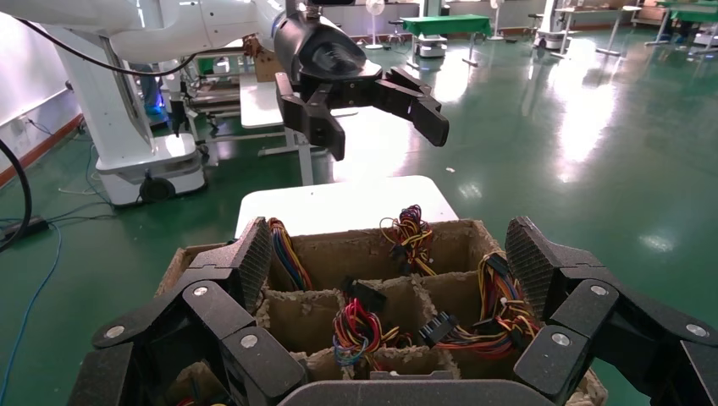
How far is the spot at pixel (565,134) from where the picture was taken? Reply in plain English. It's 3.44 meters away.
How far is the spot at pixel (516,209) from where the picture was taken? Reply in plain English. It's 2.44 meters away.
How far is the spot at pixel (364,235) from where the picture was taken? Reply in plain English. It's 0.50 meters away.
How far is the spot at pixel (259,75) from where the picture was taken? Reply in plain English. It's 2.49 meters away.
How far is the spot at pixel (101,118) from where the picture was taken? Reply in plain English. It's 2.20 meters away.
